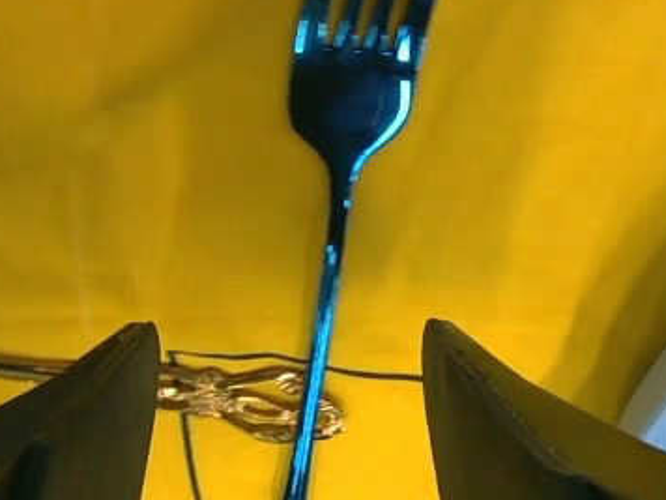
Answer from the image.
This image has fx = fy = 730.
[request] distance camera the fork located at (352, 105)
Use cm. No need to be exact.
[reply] roughly 14 centimeters
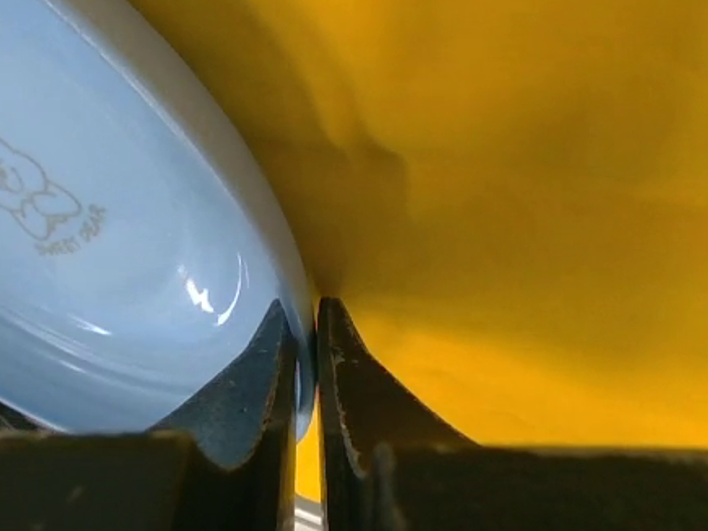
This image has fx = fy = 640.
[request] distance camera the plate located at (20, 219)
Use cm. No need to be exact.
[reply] roughly 18 centimeters
